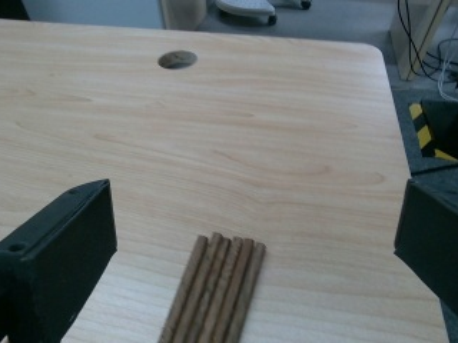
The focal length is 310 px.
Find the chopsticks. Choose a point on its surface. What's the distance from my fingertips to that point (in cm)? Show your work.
Where the fingertips would meet: at (251, 189), depth ≈ 11.2 cm
Chopsticks: at (218, 290), depth ≈ 18.3 cm
Forward = object depth − fingertip depth = 18.3 − 11.2 = 7.1 cm
Right of the fingertips ≈ -1.4 cm
Down from the fingertips ≈ 6.4 cm
Distance = √(forward² + right² + down²) = √(7.1² + (-1.4)² + 6.4²) = 9.7 cm
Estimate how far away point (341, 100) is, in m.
0.32
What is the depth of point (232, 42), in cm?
42.0
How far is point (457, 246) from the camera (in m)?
0.07
